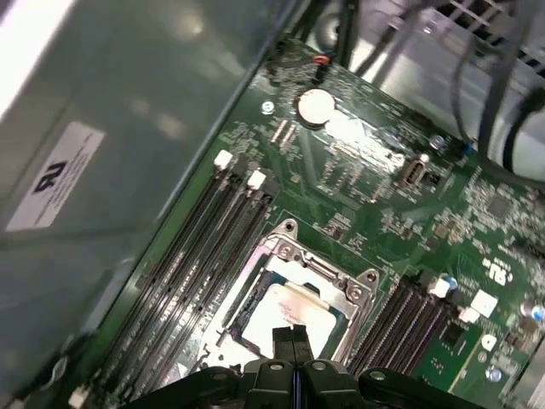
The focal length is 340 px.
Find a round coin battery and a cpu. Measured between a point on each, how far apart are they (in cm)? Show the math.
Round coin battery: pixel (314, 106), depth ~ 19.0 cm
Cpu: pixel (294, 308), depth ~ 18.7 cm
Offset in the image plane ~ 11.3 cm
Depth offset = 19.0 - 18.7 = 0.3 cm
Total distance = sqrt(offset in the image plane**2 + depth offset**2) = sqrt(11.3**2 + 0.3**2) = 11.3 cm
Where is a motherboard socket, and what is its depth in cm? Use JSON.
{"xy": [362, 285], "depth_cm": 19.1}
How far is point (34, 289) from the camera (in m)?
0.104
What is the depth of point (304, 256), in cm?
19.0
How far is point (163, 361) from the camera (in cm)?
19.2
